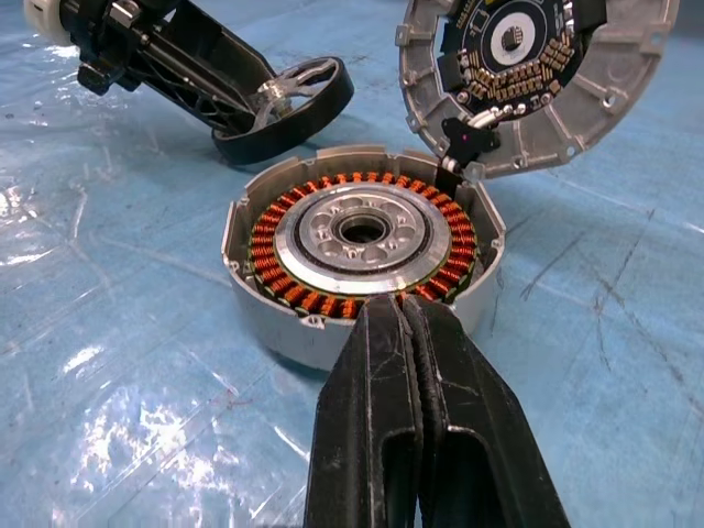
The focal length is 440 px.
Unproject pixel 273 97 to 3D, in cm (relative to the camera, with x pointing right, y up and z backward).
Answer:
(-3.9, 9.0, -22.5)

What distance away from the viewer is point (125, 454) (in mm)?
128

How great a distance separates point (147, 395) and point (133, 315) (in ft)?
0.124

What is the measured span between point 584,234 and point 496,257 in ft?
0.267

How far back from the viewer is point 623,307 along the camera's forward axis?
156 millimetres

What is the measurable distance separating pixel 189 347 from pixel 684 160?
0.828ft

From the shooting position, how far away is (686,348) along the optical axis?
0.468ft

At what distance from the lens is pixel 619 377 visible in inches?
5.35

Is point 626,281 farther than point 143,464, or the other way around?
point 626,281

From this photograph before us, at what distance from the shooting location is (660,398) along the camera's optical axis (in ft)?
0.428

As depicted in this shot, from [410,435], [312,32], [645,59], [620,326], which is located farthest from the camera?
[312,32]

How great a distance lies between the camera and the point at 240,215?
15.7 centimetres

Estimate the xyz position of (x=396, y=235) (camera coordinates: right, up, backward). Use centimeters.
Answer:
(1.6, 1.1, -14.9)

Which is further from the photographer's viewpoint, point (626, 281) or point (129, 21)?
point (129, 21)

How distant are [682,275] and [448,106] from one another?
111 mm

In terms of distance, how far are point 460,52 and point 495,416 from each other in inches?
5.58

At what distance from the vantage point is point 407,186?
17.4cm

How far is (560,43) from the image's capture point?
5.30 inches

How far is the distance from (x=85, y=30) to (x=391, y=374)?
0.216 meters

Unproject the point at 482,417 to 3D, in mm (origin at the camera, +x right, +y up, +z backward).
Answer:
(19, -21, -62)

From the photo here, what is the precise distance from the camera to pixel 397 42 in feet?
0.561

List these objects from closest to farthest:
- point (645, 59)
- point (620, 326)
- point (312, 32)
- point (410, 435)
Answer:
1. point (410, 435)
2. point (645, 59)
3. point (620, 326)
4. point (312, 32)
